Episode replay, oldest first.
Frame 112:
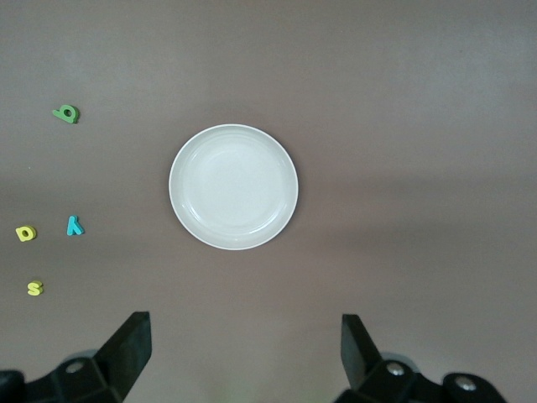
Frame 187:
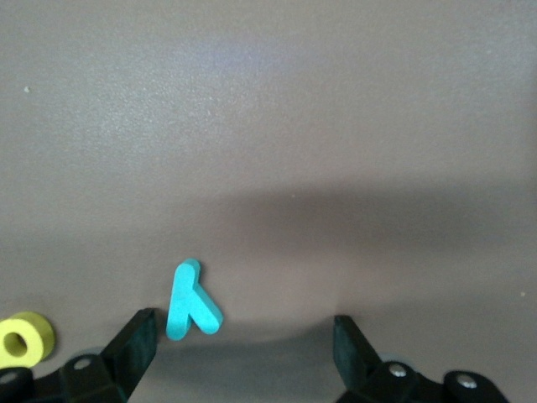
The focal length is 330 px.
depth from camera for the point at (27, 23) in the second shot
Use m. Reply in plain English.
The camera is 0.13 m from the point at (27, 23) in the second shot.

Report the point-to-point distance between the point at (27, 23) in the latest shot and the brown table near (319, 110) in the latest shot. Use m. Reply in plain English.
It's about 0.13 m.

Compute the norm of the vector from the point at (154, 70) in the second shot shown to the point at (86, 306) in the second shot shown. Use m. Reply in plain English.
Around 0.11 m.

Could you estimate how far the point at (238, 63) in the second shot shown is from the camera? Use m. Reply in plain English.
0.13 m from the camera.

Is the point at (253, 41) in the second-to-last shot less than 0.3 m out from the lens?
nope

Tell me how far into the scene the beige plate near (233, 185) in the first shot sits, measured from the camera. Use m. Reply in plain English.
It's roughly 0.52 m from the lens.

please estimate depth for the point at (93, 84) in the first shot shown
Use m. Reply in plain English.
Around 0.48 m.

